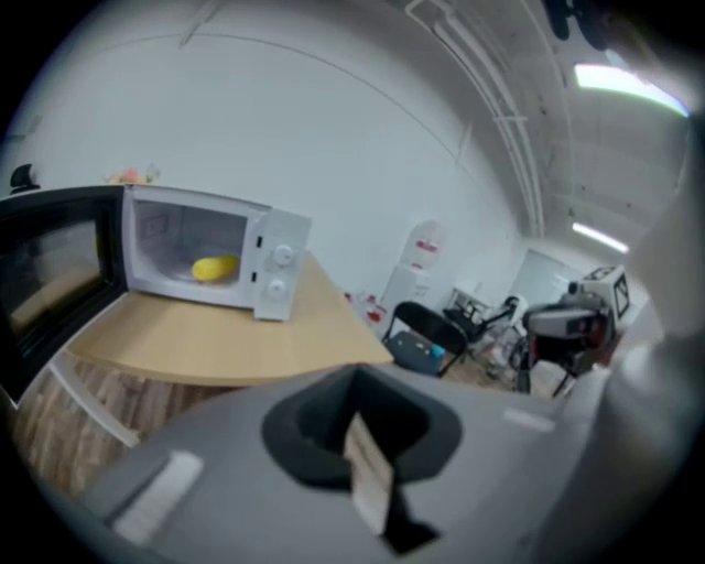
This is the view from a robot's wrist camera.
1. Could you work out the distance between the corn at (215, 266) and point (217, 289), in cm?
5.3
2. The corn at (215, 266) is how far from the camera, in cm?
31.2
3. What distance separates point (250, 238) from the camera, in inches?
11.6
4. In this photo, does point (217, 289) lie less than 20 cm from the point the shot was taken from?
No.
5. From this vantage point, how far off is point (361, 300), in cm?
137.8
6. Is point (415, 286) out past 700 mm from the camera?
Yes.
